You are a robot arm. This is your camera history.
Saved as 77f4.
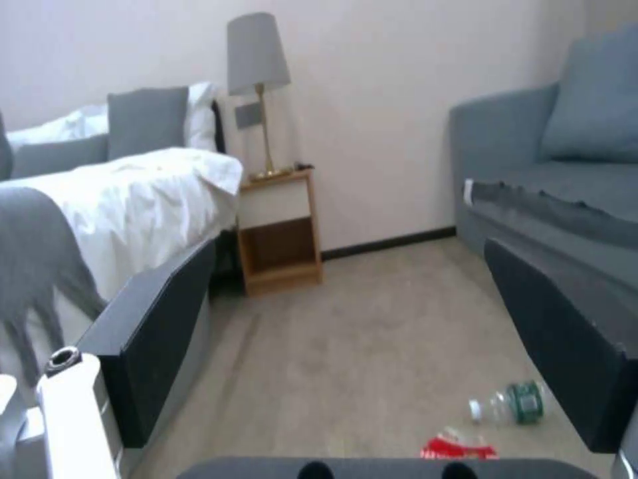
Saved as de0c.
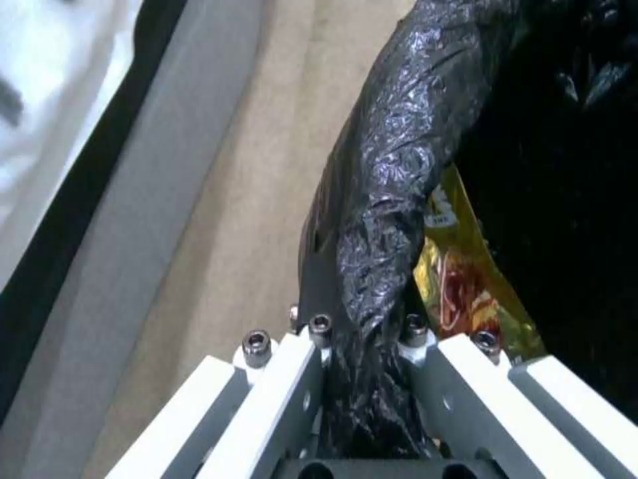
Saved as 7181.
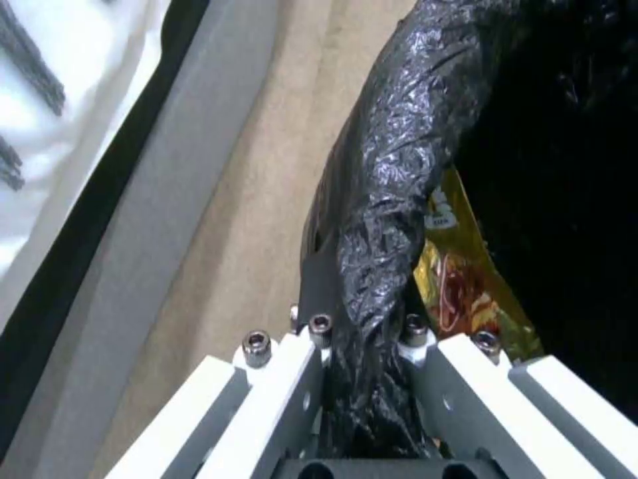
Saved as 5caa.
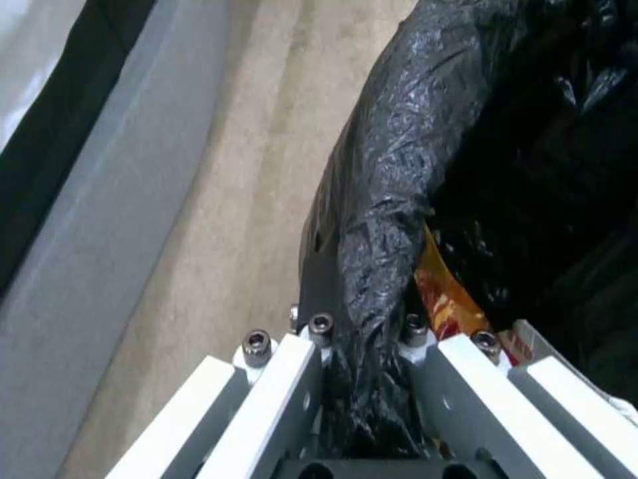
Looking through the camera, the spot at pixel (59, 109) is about thirty-five centimetres away.
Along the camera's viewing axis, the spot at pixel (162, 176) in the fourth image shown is fifty-two centimetres out.
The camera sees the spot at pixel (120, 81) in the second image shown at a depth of thirty-three centimetres.
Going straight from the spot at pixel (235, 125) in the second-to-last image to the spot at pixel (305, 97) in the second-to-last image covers sixteen centimetres.
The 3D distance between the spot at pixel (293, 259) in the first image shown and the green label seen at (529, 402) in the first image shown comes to one hundred thirty-six centimetres.
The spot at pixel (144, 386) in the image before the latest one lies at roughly fifty centimetres from the camera.
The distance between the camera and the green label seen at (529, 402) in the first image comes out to seventy-one centimetres.
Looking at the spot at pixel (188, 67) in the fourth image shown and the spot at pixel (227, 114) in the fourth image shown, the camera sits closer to the spot at pixel (188, 67) in the fourth image shown.
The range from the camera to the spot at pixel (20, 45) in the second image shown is twenty-four centimetres.
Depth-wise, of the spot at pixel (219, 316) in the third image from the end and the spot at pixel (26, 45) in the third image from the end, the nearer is the spot at pixel (26, 45) in the third image from the end.
